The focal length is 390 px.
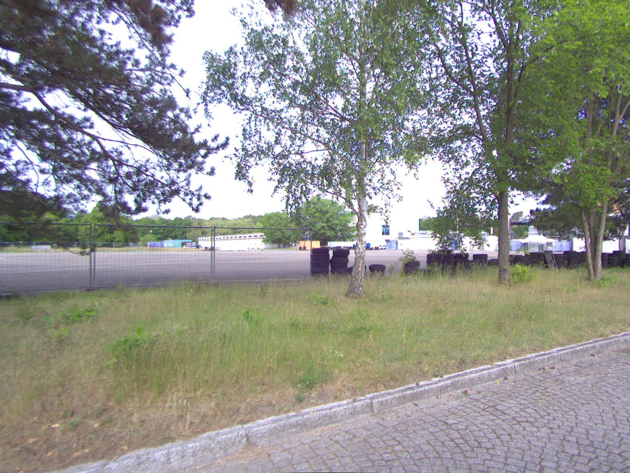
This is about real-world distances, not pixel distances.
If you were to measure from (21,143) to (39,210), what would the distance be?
192cm

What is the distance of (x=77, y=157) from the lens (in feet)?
35.6

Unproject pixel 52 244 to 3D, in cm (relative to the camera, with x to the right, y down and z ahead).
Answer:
(-643, 19, 983)

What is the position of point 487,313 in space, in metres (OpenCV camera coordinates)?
(3.00, 1.29, 6.60)

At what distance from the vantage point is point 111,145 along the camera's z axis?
9326mm

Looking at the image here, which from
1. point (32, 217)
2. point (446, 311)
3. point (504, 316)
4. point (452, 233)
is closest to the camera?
point (504, 316)

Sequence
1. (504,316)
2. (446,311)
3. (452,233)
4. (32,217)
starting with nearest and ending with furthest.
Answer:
(504,316) → (446,311) → (32,217) → (452,233)

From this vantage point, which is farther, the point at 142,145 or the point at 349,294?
the point at 142,145

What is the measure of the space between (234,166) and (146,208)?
10.5 feet

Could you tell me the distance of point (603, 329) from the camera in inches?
252

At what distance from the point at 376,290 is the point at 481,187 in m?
5.19

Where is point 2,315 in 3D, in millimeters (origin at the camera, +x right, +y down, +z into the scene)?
(-5038, 1231, 6484)

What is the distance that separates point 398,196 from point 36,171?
9122 millimetres

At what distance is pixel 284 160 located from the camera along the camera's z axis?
34.1 feet

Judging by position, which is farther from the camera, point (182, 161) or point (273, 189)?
point (273, 189)

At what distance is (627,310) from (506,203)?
5.02 metres

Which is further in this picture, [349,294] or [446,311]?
[349,294]

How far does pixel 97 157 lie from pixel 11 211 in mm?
2475

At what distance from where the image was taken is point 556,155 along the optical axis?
33.9ft

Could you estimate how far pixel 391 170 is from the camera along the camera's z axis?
11.5m

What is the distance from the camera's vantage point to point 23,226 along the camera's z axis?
982cm

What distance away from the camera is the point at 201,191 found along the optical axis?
1086 centimetres

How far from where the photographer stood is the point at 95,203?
9773 millimetres
